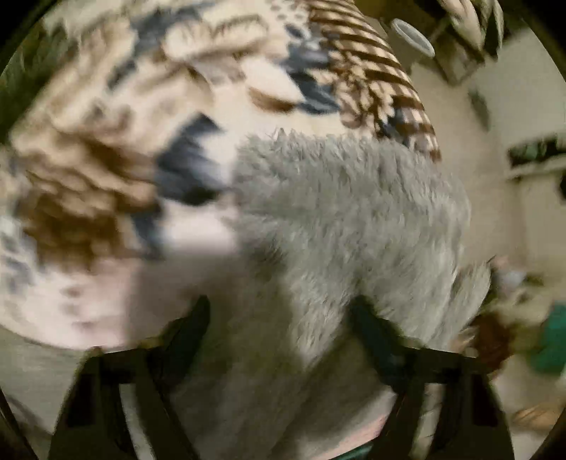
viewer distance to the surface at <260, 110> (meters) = 0.13
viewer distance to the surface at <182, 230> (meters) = 0.12
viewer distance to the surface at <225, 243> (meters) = 0.13
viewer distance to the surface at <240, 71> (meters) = 0.13
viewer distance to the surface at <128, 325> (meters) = 0.12
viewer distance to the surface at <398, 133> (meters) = 0.16
